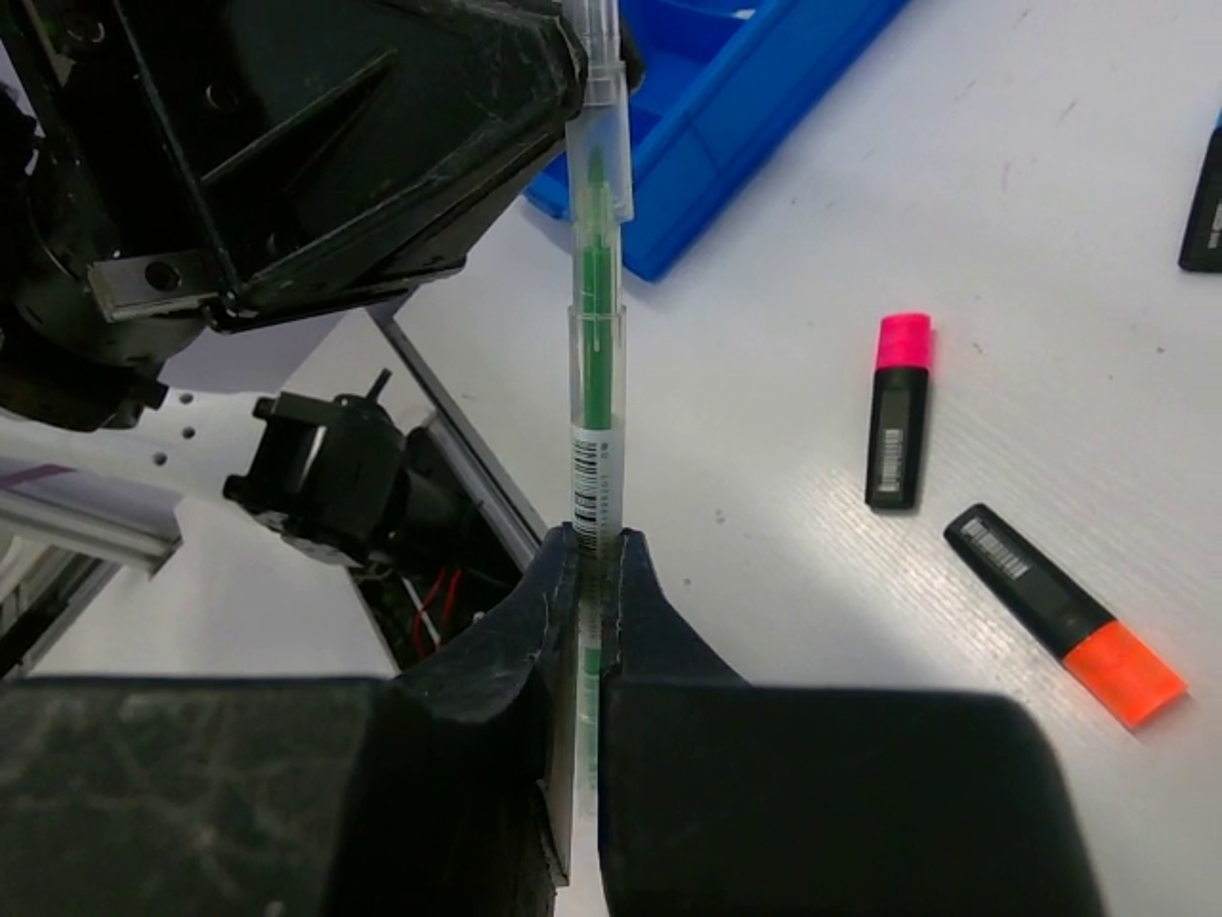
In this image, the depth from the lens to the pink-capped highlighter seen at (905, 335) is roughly 387 millimeters.
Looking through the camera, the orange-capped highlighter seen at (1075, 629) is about 296 millimeters away.
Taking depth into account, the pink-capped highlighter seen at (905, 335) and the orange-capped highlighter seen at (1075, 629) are 163 millimeters apart.
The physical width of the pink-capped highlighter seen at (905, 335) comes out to 25 millimeters.
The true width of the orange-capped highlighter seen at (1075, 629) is 26 millimeters.
